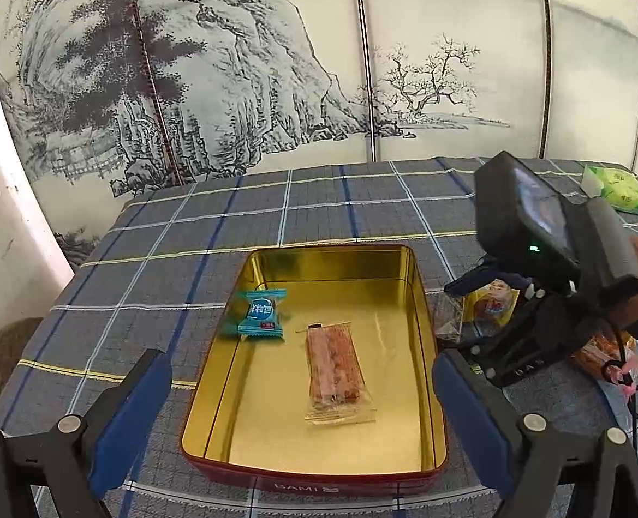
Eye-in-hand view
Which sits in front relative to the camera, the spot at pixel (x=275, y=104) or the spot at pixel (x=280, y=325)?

the spot at pixel (x=280, y=325)

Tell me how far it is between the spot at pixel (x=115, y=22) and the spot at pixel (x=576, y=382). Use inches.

around 39.0 inches

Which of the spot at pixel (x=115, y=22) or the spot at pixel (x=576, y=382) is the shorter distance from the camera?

the spot at pixel (x=576, y=382)

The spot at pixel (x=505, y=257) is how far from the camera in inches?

around 6.2 inches

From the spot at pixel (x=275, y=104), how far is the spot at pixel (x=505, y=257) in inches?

around 26.7 inches

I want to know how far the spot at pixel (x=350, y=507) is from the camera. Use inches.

around 7.3 inches

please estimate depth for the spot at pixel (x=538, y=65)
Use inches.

around 24.4 inches

